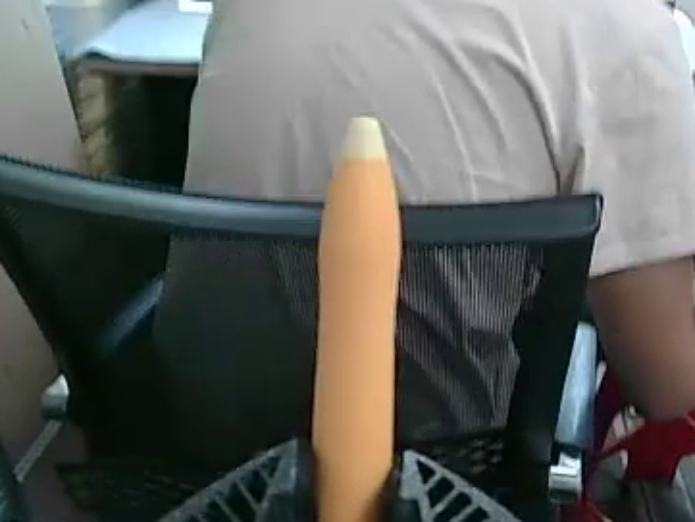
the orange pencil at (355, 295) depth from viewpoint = 13.7 cm
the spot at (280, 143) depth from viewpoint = 68.0 cm
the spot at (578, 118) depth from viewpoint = 65.4 cm
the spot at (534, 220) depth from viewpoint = 54.9 cm
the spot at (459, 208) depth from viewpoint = 54.5 cm
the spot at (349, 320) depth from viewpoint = 13.7 cm
